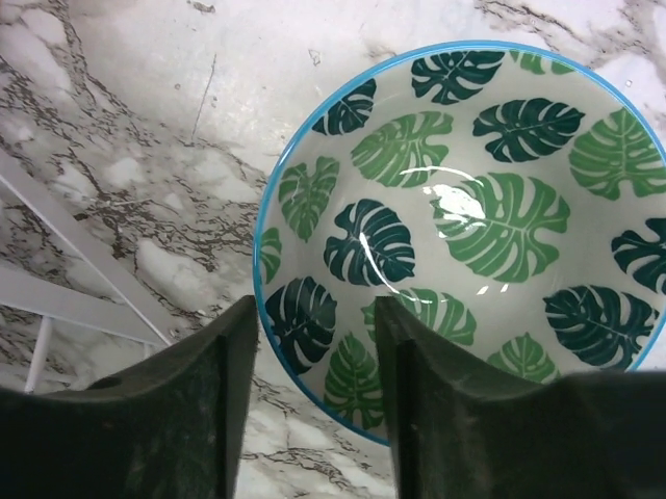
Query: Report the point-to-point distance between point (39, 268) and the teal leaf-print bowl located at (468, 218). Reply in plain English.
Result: Just about 185 millimetres.
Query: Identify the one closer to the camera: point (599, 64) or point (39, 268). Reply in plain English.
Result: Point (599, 64), by the look of it.
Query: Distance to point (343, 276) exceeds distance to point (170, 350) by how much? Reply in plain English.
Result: 64 millimetres, approximately.
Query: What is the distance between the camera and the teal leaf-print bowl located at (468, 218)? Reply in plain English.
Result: Close to 157 millimetres.
